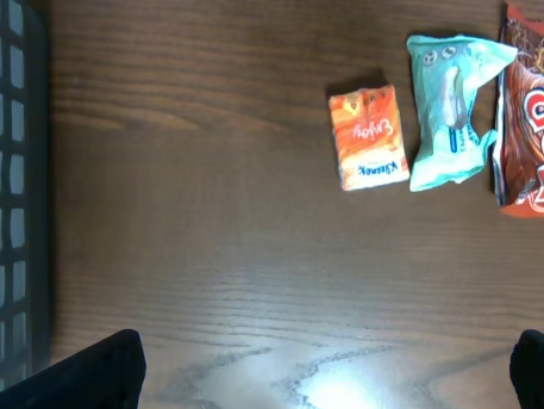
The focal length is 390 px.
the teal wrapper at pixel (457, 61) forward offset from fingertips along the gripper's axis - 0.235 m
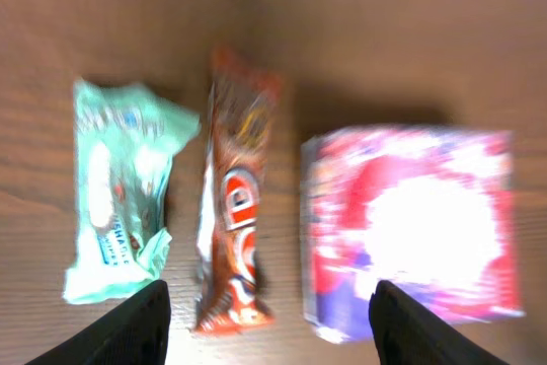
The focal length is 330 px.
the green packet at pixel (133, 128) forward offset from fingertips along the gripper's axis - 0.097 m
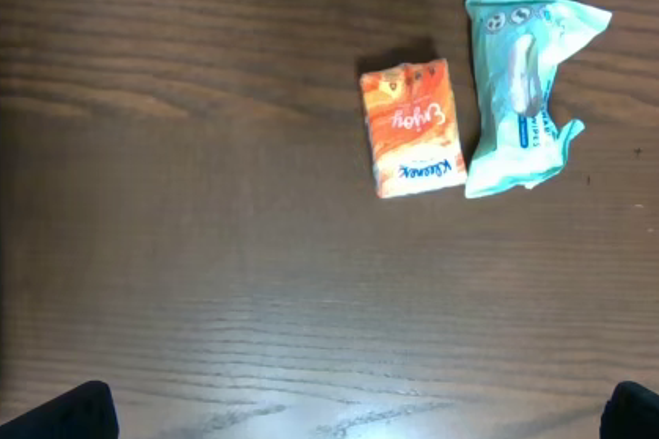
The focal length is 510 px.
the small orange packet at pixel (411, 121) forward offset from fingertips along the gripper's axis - 0.218 m
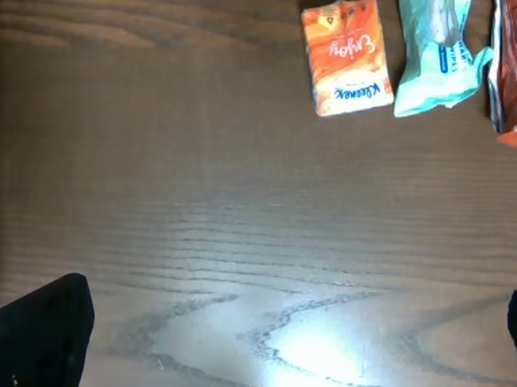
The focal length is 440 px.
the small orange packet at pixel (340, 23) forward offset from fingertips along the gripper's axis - 0.230 m
